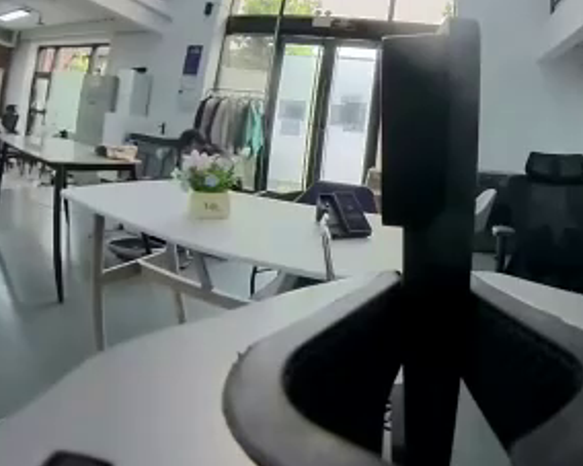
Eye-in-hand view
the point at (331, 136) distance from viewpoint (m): 4.14
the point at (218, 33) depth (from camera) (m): 4.25
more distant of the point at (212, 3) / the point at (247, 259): point at (212, 3)
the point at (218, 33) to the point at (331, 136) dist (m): 2.35
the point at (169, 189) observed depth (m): 1.32
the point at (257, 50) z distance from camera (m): 4.26
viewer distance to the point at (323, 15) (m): 3.74
